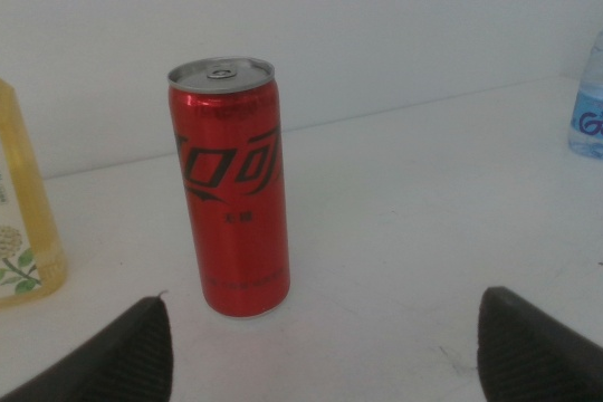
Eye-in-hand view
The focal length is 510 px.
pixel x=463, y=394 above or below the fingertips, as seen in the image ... Below
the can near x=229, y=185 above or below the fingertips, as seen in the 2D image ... Above
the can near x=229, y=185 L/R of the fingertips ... Left
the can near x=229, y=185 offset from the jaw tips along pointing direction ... 6 in
